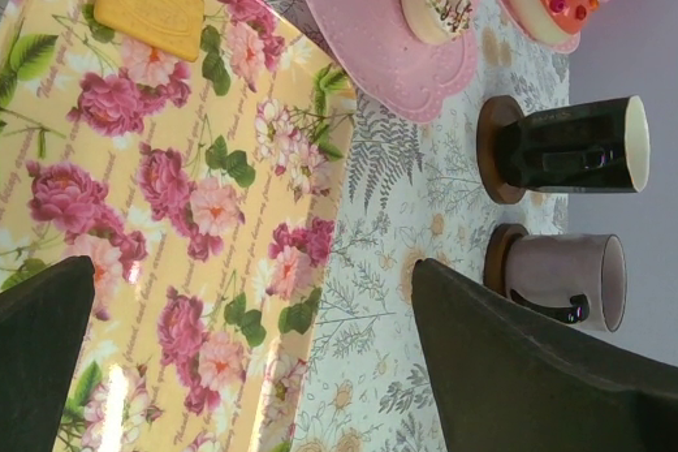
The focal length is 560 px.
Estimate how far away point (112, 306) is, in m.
0.25
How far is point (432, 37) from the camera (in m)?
0.43
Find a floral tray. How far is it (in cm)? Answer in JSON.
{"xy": [146, 160], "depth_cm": 26.3}
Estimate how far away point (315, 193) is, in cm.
35.0
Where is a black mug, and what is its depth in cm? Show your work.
Location: (574, 147)
Endpoints: (571, 106), (571, 192)
Size in the image = 192 - 106 = 86 px
Actual size ≈ 7.5 cm
Distance = focal length · actual size / size in the image = 560 · 7.5 / 86 = 48.8 cm
